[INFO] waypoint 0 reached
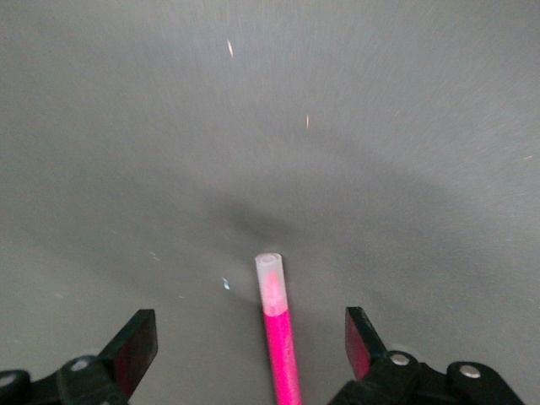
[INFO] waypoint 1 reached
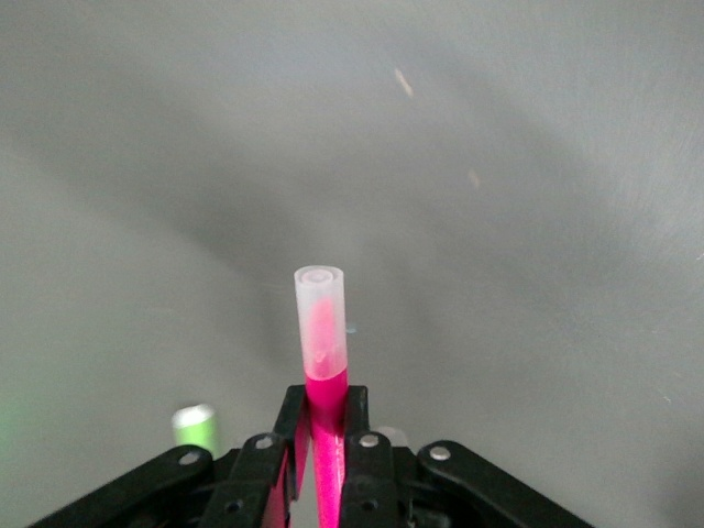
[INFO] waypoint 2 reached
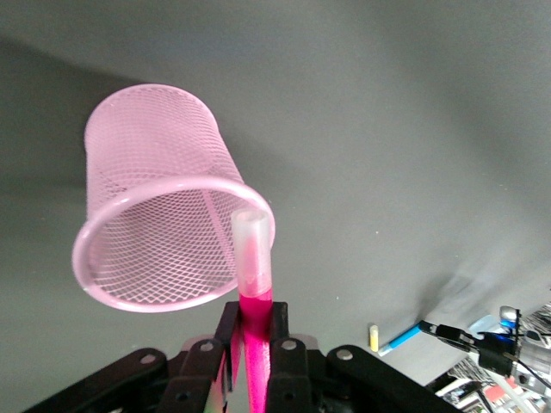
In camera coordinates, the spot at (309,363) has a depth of one hundred fourteen millimetres.
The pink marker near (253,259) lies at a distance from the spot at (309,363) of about forty-four millimetres.
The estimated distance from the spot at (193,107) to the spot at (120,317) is two hundred thirty-three millimetres.
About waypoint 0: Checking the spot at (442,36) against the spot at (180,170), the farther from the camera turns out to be the spot at (180,170).
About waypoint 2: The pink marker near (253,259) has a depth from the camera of one hundred thirty-six millimetres.
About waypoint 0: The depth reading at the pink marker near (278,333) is two hundred two millimetres.
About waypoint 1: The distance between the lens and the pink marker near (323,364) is one hundred forty-six millimetres.
